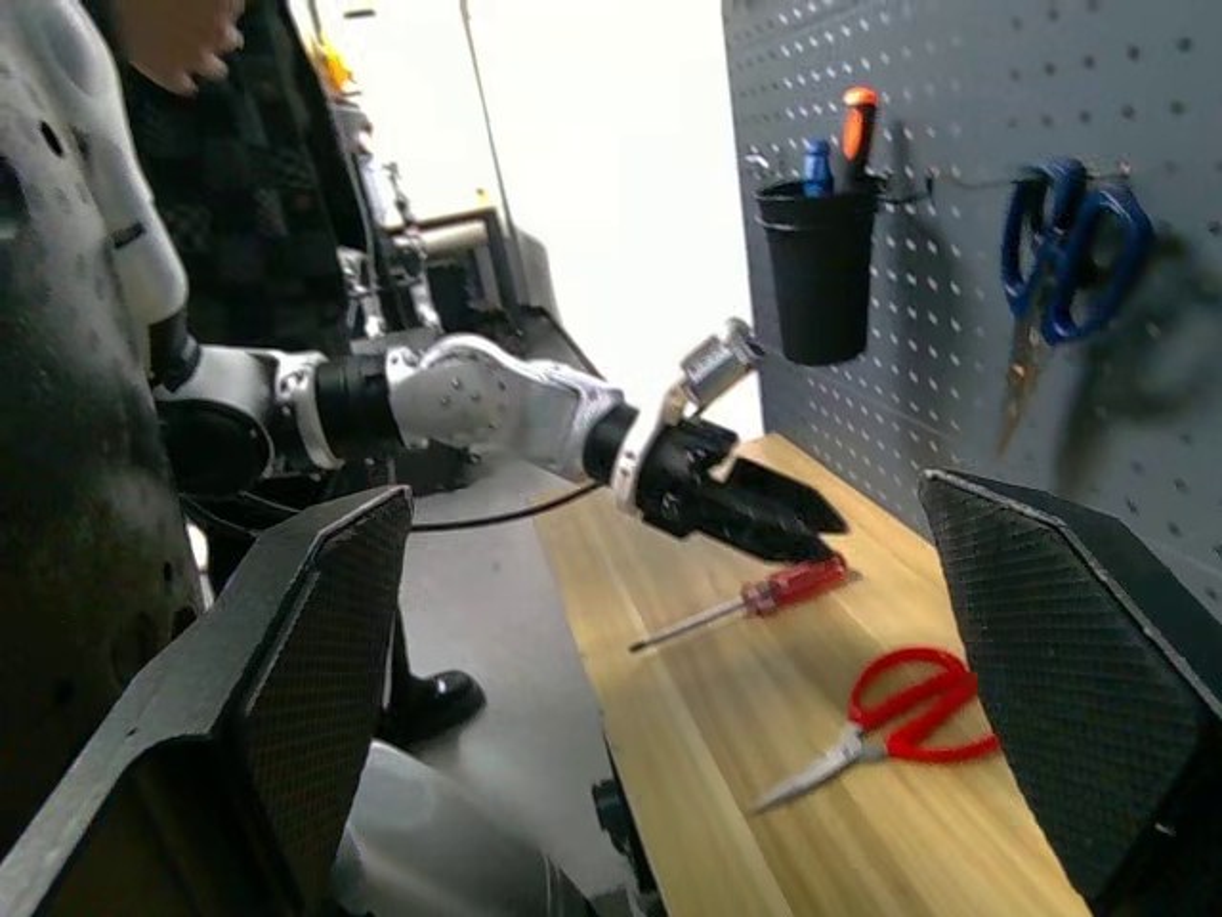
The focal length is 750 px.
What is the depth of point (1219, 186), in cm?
29.5
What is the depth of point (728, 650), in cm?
52.4
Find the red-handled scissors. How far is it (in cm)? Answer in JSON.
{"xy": [948, 688], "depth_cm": 44.4}
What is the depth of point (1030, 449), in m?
0.437
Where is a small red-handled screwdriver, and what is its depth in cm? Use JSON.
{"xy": [812, 577], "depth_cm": 56.9}
